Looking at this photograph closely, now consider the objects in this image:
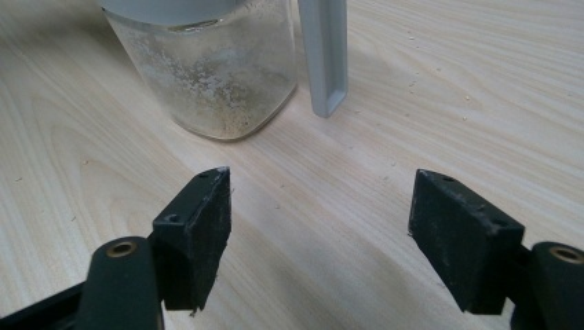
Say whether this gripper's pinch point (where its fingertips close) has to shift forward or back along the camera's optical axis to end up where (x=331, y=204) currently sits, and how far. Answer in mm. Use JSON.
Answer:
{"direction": "forward", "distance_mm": 25}

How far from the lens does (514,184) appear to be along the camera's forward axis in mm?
135

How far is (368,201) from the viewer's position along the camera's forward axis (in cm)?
13.7

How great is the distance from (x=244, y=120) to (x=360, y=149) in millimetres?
61

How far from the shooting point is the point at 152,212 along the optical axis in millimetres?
141

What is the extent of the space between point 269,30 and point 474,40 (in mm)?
150

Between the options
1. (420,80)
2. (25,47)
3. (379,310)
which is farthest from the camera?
(25,47)

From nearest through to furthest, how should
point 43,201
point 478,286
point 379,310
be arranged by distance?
point 478,286 < point 379,310 < point 43,201

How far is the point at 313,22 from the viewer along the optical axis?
10.4cm

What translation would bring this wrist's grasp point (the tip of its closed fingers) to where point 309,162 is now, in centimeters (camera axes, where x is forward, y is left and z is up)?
(3.9, 0.0, 0.8)

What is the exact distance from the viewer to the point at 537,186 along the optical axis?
134 mm

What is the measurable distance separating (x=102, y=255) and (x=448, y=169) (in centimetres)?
14.1

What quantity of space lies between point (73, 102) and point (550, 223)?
27.0cm

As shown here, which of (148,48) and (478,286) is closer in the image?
(478,286)

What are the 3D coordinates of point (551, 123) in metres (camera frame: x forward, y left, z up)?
(0.154, -0.134, 0.022)

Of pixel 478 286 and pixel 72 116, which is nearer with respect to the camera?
pixel 478 286

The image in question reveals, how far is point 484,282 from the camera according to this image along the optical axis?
0.066m

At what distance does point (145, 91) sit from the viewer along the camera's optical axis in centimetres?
19.6

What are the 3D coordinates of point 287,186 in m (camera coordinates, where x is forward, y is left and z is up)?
(0.145, 0.002, -0.010)

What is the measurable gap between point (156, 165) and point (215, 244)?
9.6 cm

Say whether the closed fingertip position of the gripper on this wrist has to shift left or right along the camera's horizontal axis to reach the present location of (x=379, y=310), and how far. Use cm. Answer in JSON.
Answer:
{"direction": "right", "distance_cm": 2.4}

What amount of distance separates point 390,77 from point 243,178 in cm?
11.0

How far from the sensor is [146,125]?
0.177 metres

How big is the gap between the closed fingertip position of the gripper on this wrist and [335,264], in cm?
3.6

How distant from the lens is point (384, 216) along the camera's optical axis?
0.431 feet

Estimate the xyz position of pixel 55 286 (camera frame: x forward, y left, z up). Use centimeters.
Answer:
(12.4, 9.8, -5.1)

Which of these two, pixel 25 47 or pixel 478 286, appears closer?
pixel 478 286
